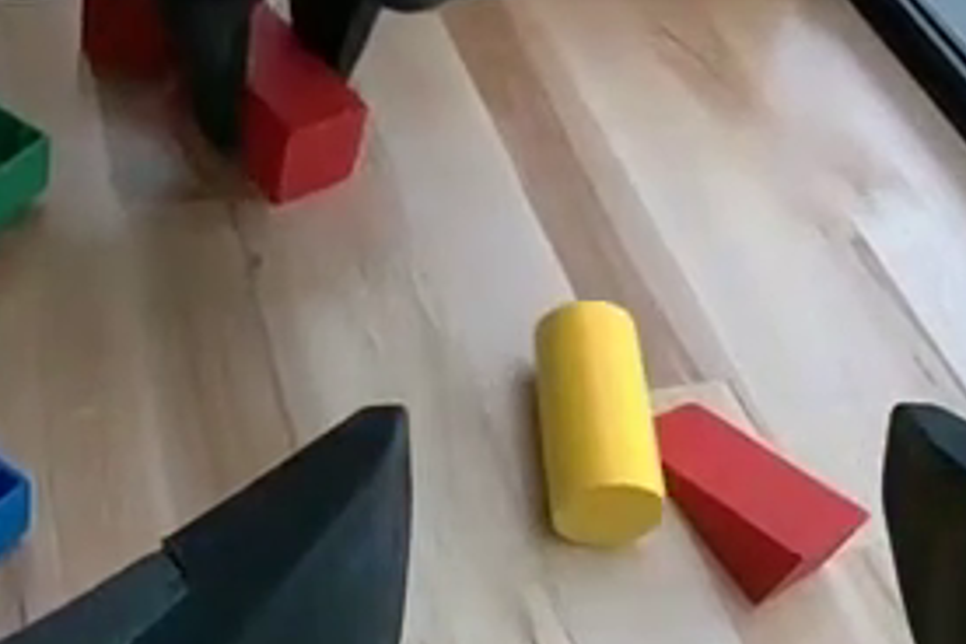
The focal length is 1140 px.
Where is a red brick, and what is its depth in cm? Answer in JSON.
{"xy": [295, 124], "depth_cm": 32.6}
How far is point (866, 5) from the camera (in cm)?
55.5
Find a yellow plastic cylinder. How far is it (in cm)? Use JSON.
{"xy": [593, 425], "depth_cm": 28.8}
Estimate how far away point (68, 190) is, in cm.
32.2
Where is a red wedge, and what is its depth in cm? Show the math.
Position in the image: (764, 491)
Edge pixels: (701, 539), (769, 446)
Size in pixels = √((769 − 701)² + (539 − 446)²) = 115 px
Actual size ≈ 3.3 cm
Depth = focal length × actual size ÷ size in pixels = 1140 × 3.3 ÷ 115 = 32.7 cm
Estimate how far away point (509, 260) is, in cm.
36.0
